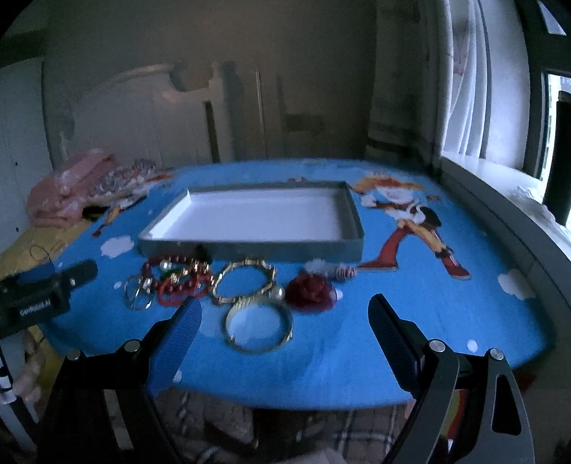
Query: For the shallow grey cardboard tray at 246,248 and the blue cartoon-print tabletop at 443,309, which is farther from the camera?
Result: The shallow grey cardboard tray
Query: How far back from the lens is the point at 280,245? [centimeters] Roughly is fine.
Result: 25 cm
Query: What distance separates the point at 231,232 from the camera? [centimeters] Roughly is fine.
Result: 32 cm
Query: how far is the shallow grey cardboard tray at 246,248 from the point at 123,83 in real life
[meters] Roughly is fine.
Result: 1.38 m
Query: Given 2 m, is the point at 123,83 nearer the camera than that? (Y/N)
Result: Y
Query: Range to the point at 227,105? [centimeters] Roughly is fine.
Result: 95 cm
